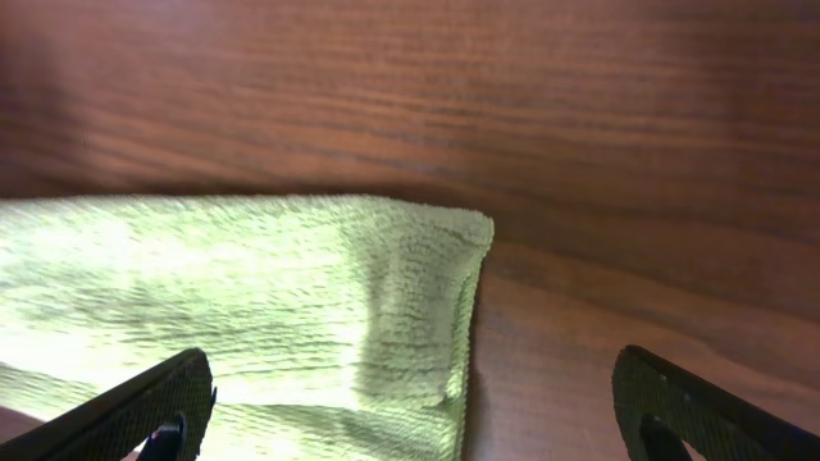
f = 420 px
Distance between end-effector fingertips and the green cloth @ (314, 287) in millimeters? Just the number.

72

